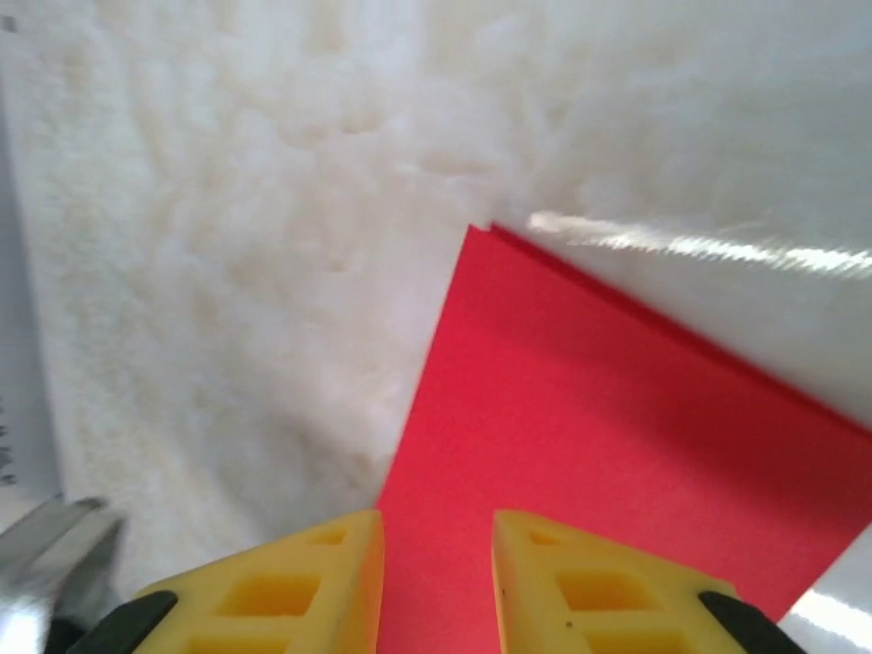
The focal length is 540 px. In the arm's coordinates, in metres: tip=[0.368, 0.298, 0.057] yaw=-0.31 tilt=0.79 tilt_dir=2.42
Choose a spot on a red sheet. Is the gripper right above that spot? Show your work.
Red sheet: at (567, 405)
Where the gripper would land: (572, 457)
Error right in the picture ≈ -0.001 m
Error up in the picture ≈ 0.013 m
Picture right, in the arm's axes = (cos(yaw), sin(yaw)) = (cos(-0.31), sin(-0.31)) = (0.952, -0.305)
Picture up, in the arm's axes = (-sin(yaw), cos(yaw)) = (0.305, 0.952)
Move = error right * picture right + error up * picture up = -0.001 * (0.952, -0.305) + 0.013 * (0.305, 0.952) = (0.003, 0.013) m
New position = tip + move = (0.368, 0.298) + (0.003, 0.013) = (0.371, 0.311) m
Length of the move = sqrt(0.003^2 + 0.013^2) = 0.013 m
Lined up (within 0.02 m)? 0.013 < 0.02, so yes
